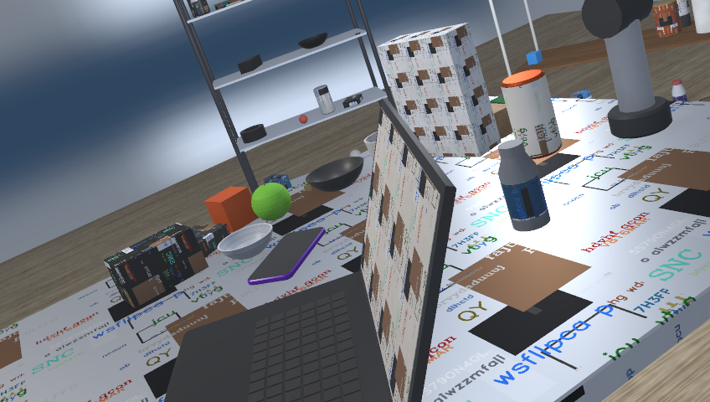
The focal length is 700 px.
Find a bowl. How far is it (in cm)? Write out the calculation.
Position in the image: (335, 172)
Endpoints: (310, 184), (362, 167)
Span in pixels = sqrt((362 - 310)**2 + (184 - 167)**2) = 55 px
Real span ~ 9.6 cm
Depth = focal length * real span / span in pixels = 700 * 9.6 / 55 = 122.2 cm
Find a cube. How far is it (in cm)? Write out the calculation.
Position in the image: (232, 208)
Endpoints: (212, 219), (251, 200)
Span in pixels = sqrt((251 - 212)**2 + (219 - 200)**2) = 43 px
Real span ~ 7.8 cm
Depth = focal length * real span / span in pixels = 700 * 7.8 / 43 = 127.0 cm
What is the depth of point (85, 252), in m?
4.581
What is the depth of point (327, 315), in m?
0.780
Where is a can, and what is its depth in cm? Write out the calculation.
Position in the image: (532, 112)
Endpoints: (521, 72), (542, 156)
Span in pixels = sqrt((542 - 521)**2 + (156 - 72)**2) = 87 px
Real span ~ 13.0 cm
Depth = focal length * real span / span in pixels = 700 * 13.0 / 87 = 104.6 cm
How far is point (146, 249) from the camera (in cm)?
103.8
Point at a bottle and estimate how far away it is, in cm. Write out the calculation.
Position in the image: (522, 188)
Endpoints: (509, 140), (533, 230)
Span in pixels = sqrt((533 - 509)**2 + (230 - 140)**2) = 93 px
Real span ~ 11.2 cm
Depth = focal length * real span / span in pixels = 700 * 11.2 / 93 = 84.3 cm
